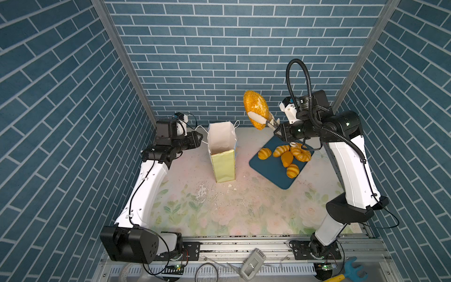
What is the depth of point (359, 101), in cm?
92.3
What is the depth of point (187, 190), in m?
0.94
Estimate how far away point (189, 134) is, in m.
0.67
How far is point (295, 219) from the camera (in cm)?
84.6
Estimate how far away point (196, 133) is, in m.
0.69
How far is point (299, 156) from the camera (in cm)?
102.1
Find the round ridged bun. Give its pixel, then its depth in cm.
(264, 154), 104.7 cm
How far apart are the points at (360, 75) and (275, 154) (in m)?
0.62
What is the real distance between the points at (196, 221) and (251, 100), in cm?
62.4
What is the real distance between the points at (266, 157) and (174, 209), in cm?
58.6
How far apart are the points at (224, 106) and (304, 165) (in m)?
0.62
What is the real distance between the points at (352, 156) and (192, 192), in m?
0.77
